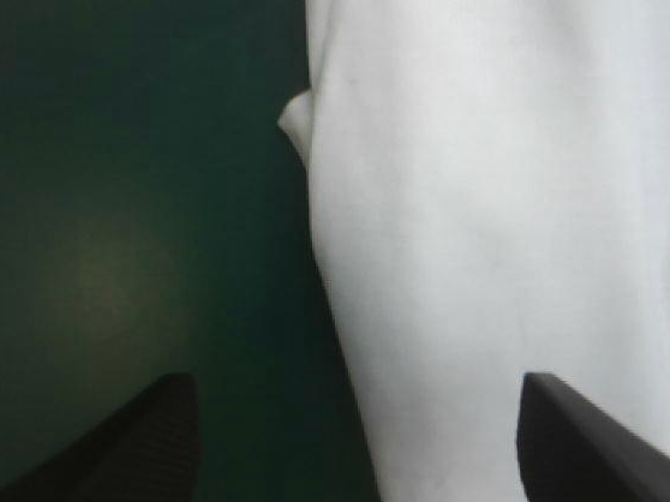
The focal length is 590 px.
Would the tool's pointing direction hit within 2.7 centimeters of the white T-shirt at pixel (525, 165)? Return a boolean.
False
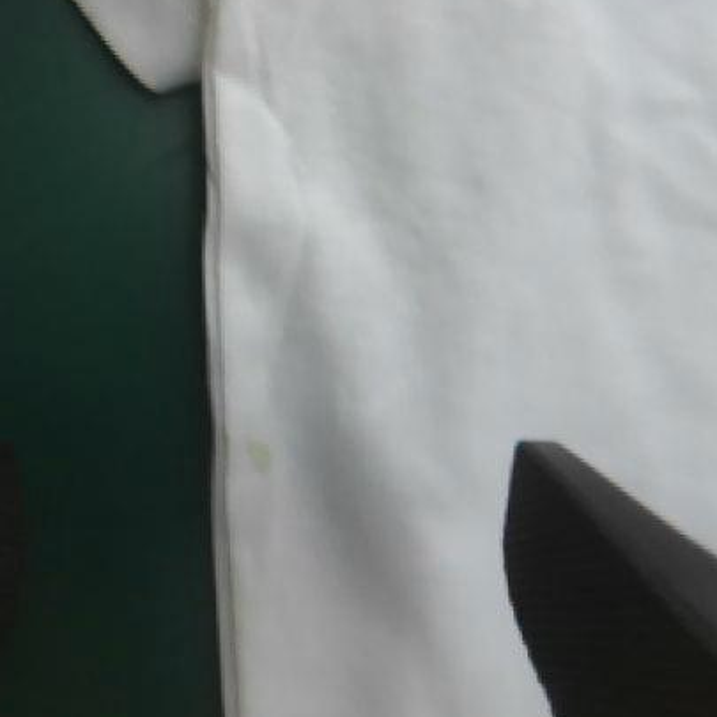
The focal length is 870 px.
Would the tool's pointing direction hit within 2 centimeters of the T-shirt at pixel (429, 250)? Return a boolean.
False
